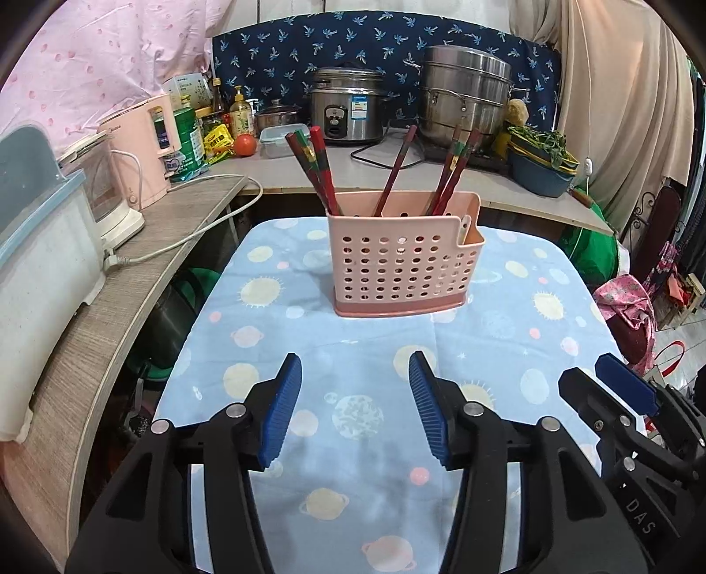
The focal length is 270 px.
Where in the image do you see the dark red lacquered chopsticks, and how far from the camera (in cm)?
[323, 170], 20.6 cm

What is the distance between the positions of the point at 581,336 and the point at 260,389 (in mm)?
453

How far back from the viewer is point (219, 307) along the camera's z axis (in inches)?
14.25

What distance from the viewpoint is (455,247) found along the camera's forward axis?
289 mm

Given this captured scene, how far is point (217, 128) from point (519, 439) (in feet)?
3.350

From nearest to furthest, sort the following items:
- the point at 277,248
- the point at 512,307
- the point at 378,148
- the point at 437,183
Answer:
the point at 512,307
the point at 277,248
the point at 437,183
the point at 378,148

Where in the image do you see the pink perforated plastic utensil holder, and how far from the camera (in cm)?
[399,261], 29.8 cm

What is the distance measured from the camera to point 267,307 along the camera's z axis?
36.5 centimetres

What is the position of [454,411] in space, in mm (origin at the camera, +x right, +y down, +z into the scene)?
(31, 39, 73)

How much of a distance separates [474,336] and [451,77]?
2.170ft

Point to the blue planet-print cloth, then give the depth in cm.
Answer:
[274, 309], 36.2 cm

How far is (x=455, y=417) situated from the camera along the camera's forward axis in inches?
2.78

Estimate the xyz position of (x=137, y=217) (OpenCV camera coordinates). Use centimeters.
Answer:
(-41.1, -13.0, 38.3)

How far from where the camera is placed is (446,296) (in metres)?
0.348

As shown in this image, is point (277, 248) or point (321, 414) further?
point (277, 248)

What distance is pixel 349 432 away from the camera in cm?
24.6

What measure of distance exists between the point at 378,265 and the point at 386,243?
3.0 centimetres

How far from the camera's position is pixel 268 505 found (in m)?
0.185

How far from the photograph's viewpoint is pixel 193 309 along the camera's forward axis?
589 millimetres

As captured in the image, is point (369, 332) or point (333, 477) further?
point (369, 332)
